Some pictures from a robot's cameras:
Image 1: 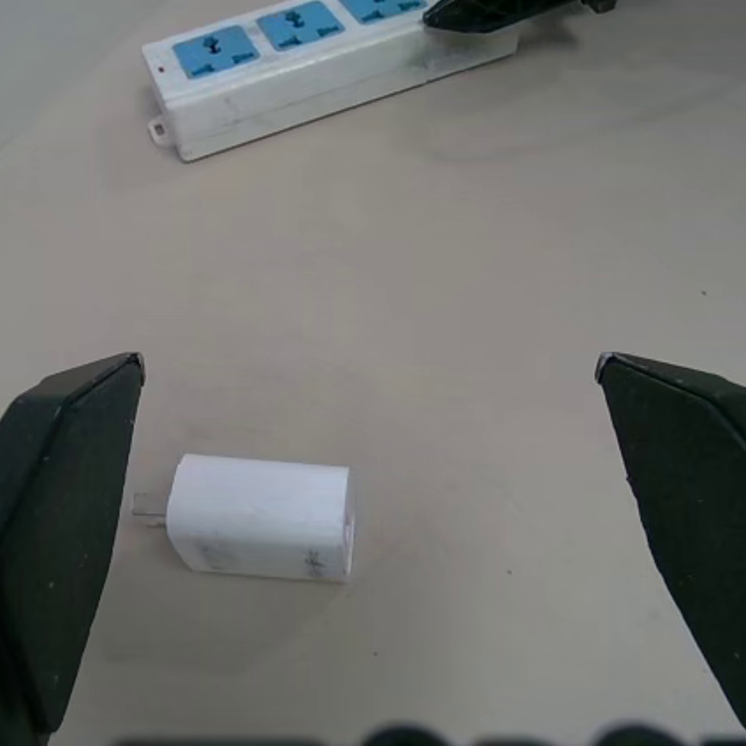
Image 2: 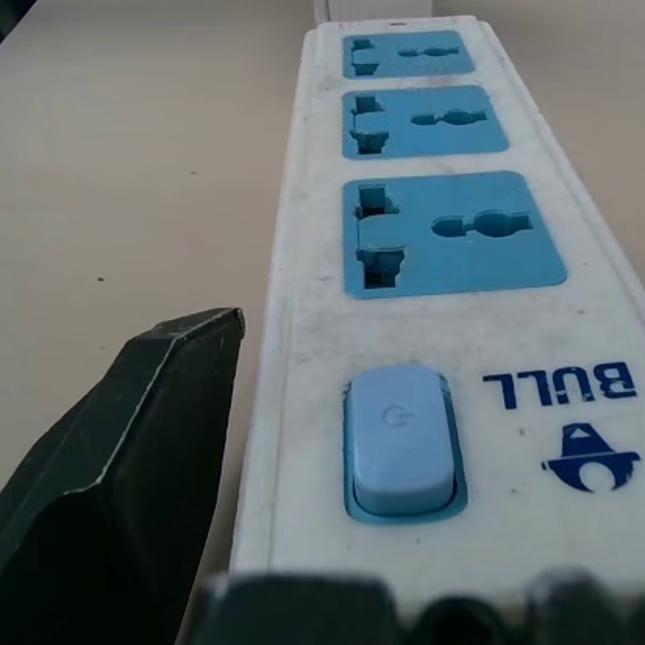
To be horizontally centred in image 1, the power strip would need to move right.
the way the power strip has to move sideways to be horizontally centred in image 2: left.
